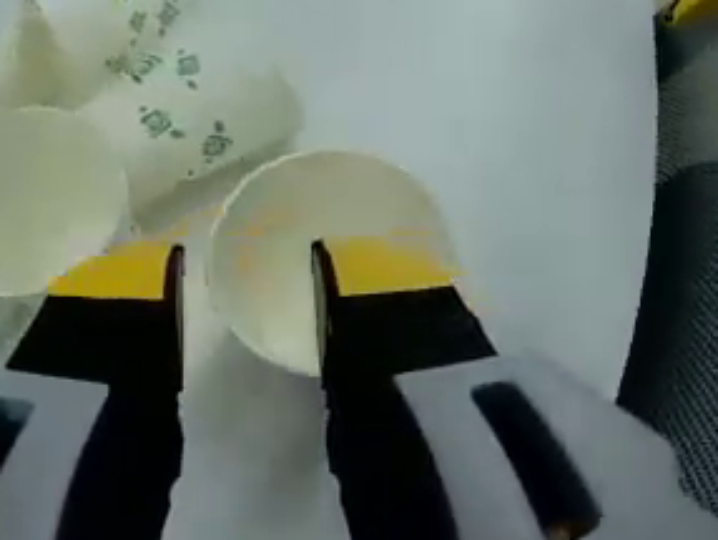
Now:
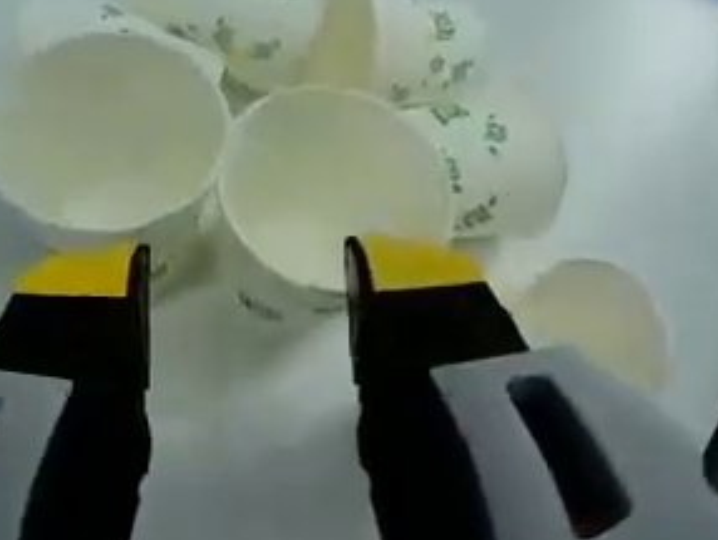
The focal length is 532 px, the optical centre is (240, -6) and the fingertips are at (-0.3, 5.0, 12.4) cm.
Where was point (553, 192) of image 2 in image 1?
[278, 90]
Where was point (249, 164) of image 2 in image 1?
out of view
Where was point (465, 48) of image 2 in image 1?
out of view
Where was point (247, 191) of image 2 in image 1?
out of view
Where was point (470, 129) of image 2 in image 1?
[166, 73]
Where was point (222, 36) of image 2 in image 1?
out of view
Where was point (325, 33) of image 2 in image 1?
[21, 53]
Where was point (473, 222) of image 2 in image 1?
[218, 151]
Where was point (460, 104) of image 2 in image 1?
[152, 53]
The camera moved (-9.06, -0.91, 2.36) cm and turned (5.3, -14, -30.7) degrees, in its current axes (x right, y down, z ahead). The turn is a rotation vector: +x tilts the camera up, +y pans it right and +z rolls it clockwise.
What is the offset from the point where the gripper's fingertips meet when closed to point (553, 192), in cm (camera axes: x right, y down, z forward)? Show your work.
Same point in image 1: (278, 90)
Lens distortion: too large to triangulate
Depth by eye ≈ 18.8 cm
Right of the camera ≈ 13.4 cm
Down from the camera ≈ 8.5 cm
From the fingertips = (right, down, depth) − fingertips = (13.4, 8.5, 18.8) − (-0.3, 5.0, 12.4) = (13.7, 3.5, 6.4) cm
Would closing now pinch that exact spot? no
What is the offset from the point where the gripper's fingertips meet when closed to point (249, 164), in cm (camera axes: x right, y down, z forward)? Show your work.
Same point in image 1: out of view, so can't triangulate
Depth by eye ≈ 15.2 cm
Right of the camera = (x − centre x) × depth / focal length = (249 − 240) × 15.2 / 532 = 0.3 cm
Down from the camera = (y − centre y) × depth / focal length = (164 − (-6)) × 15.2 / 532 = 4.9 cm
From the fingertips = (right, down, depth) − fingertips = (0.3, 4.9, 15.2) − (-0.3, 5.0, 12.4) = (0.6, -0.1, 2.8) cm
Would closing now pinch that exact spot? no
